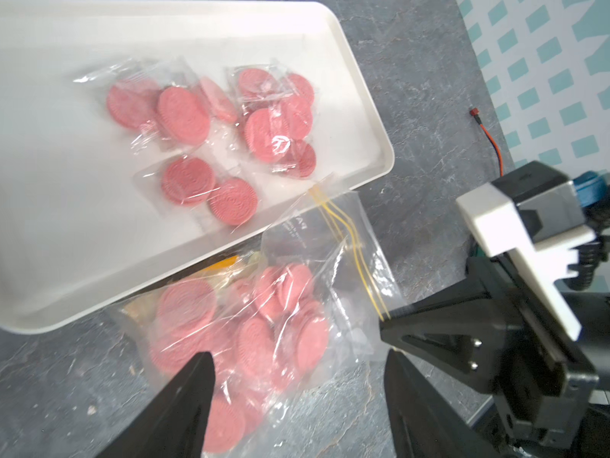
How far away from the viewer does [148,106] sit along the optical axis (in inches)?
7.92

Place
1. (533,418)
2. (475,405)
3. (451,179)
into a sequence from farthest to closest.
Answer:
(451,179) > (475,405) > (533,418)

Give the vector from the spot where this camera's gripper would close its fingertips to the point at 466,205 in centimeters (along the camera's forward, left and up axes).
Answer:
(4.6, -9.1, 6.0)

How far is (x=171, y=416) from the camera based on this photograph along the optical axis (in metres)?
0.067

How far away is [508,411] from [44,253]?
335mm

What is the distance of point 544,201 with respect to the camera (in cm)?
12.7

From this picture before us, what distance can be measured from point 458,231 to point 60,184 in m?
0.482

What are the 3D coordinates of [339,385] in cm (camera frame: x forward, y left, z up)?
(27.4, -3.5, -15.3)

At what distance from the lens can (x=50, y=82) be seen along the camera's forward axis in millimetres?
196

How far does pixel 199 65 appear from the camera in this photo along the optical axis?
25.6 centimetres

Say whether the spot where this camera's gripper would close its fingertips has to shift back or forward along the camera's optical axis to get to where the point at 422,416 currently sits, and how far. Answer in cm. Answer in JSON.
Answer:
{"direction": "back", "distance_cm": 2.6}

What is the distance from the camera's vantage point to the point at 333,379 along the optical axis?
0.272 meters

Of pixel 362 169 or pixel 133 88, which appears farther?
pixel 362 169

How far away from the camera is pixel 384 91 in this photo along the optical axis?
38.9cm

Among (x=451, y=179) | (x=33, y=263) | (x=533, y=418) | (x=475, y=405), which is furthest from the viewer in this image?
(x=451, y=179)

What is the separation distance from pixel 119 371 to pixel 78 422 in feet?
0.115

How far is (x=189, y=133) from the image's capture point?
0.683 ft

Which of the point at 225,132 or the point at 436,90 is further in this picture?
the point at 436,90

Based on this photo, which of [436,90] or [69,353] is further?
[436,90]

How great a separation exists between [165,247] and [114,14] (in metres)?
0.198

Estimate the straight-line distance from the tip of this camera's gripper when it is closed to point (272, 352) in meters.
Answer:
0.128

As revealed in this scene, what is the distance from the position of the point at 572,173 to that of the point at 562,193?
540mm

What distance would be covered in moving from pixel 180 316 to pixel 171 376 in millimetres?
39

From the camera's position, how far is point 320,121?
0.319 metres

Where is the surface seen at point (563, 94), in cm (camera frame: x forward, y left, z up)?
(48.3, -47.6, 23.4)

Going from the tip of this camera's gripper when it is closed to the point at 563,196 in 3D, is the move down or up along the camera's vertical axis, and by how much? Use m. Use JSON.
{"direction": "up", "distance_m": 0.063}

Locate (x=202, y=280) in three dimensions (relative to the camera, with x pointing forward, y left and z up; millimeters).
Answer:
(216, 88, -41)
